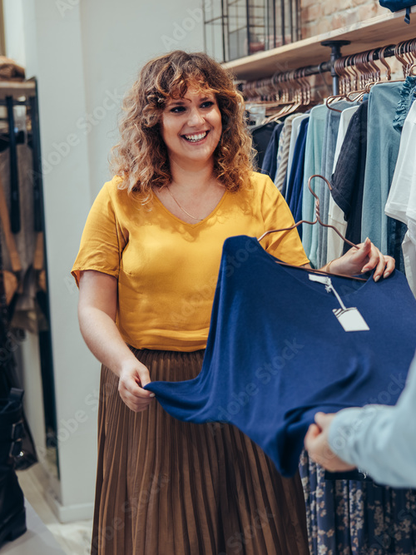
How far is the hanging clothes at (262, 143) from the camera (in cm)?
277.5
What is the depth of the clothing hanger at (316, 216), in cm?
171.3
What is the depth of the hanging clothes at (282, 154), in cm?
261.3
